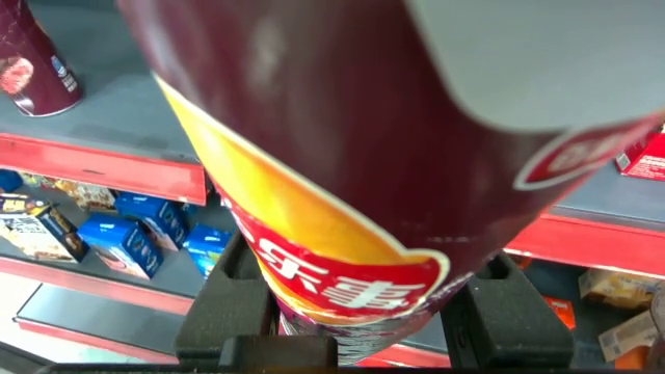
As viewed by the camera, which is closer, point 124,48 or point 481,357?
point 481,357

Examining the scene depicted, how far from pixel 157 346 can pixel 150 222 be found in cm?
54.1

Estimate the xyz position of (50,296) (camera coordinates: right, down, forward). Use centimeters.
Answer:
(-89.9, 35.4, 107.7)

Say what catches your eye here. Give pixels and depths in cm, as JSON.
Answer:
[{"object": "standing can", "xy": [37, 62], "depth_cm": 34.9}]

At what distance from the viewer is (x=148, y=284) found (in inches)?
26.85

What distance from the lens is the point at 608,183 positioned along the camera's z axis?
288 mm

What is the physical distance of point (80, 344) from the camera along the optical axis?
1.05m

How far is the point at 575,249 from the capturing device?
285mm

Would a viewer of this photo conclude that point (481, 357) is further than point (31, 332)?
No

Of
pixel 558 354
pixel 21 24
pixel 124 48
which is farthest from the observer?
pixel 124 48

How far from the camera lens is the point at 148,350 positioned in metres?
0.97

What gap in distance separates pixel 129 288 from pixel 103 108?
44.6 cm

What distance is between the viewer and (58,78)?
369 millimetres

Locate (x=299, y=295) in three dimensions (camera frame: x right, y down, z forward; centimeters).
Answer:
(-0.7, 2.3, 7.1)

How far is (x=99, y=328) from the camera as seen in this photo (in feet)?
3.33

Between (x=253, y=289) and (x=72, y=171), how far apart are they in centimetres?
38.1

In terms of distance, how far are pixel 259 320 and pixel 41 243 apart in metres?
0.80

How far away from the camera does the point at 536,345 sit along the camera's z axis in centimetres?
6.8
